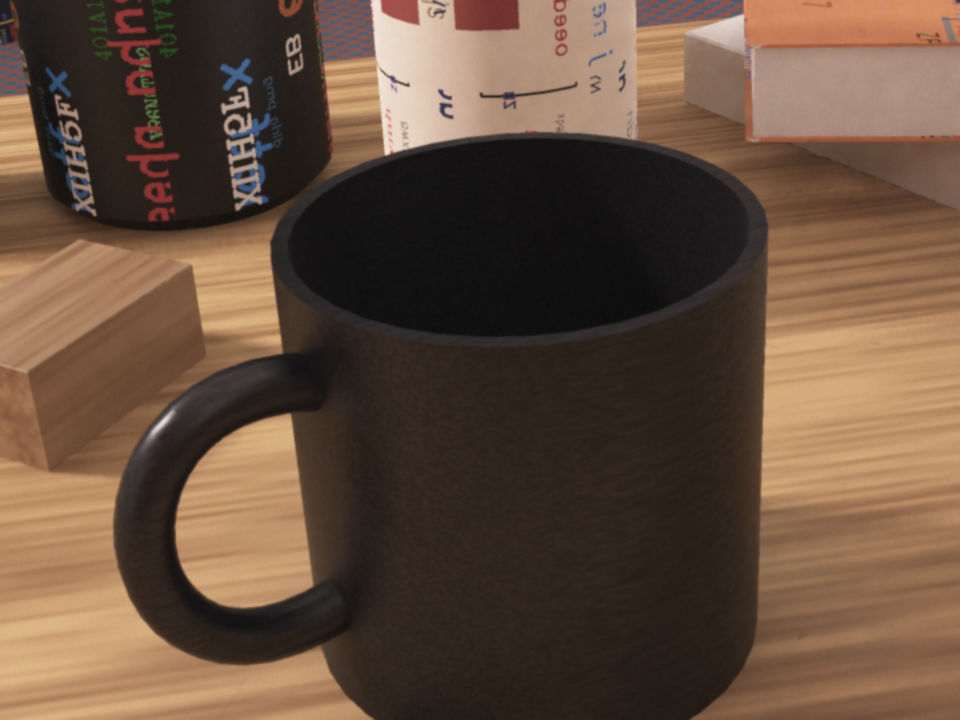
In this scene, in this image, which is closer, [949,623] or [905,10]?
[949,623]

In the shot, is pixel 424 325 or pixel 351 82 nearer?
pixel 424 325

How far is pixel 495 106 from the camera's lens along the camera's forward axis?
16.07 inches

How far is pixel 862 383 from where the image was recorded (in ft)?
1.313

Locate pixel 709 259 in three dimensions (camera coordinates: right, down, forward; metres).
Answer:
(0.042, -0.019, 0.315)

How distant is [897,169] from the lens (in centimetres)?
49.2

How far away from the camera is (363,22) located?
321.9 cm

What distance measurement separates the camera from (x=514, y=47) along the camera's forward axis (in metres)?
0.401

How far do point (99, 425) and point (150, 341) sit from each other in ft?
0.080

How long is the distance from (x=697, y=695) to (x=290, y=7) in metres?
0.258

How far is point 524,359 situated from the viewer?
0.842 ft

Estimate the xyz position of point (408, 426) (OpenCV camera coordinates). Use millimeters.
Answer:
(-11, 10, 267)

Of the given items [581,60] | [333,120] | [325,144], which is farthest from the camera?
[333,120]

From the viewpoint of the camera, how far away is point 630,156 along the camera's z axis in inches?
12.64

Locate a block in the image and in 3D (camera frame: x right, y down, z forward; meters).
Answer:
(89, 345), at (-0.089, -0.003, 0.390)

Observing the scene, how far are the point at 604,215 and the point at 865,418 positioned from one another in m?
0.094

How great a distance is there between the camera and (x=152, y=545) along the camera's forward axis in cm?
27.2
